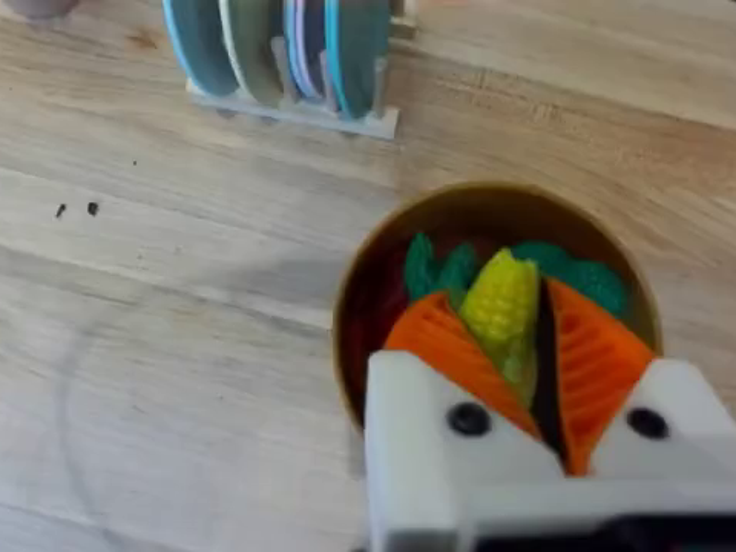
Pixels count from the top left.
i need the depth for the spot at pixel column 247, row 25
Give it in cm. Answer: approximately 25.9 centimeters
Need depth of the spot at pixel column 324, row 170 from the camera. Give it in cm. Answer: approximately 34.1 centimeters
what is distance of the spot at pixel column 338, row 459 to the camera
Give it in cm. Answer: approximately 31.7 centimeters
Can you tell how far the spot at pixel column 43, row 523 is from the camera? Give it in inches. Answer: approximately 12.1 inches
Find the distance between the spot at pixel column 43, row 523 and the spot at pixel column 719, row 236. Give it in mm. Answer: approximately 428 millimeters
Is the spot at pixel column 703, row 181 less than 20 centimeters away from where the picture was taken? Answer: nope
